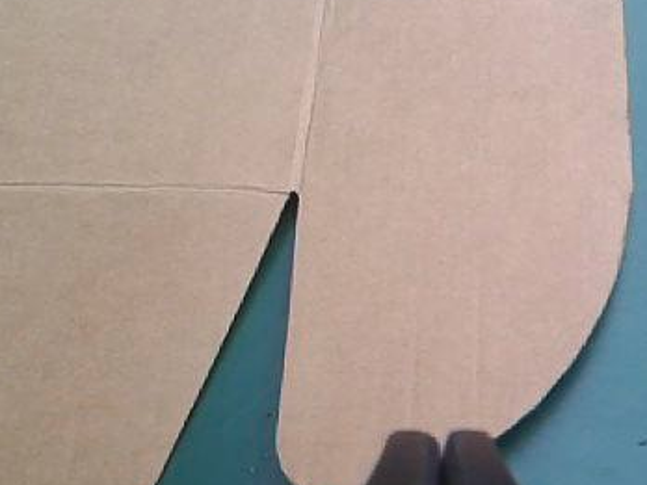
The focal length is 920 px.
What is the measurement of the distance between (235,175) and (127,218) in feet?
0.091

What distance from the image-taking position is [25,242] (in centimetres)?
23.3

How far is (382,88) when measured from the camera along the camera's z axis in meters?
0.235

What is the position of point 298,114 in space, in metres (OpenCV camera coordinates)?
(-0.006, -0.033, 0.237)

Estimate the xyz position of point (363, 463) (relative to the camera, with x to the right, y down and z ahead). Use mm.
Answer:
(8, 46, 191)

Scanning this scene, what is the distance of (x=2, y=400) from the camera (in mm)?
212

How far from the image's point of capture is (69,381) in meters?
0.211

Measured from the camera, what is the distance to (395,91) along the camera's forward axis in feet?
0.765

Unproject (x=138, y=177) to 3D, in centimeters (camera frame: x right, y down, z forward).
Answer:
(-4.6, -1.6, 23.7)

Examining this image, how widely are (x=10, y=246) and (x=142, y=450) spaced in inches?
2.53

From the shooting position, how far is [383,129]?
230 millimetres

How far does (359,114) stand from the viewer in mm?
234

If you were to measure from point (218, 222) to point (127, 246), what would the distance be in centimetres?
2.2

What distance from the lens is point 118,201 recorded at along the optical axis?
0.766ft

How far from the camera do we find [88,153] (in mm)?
243
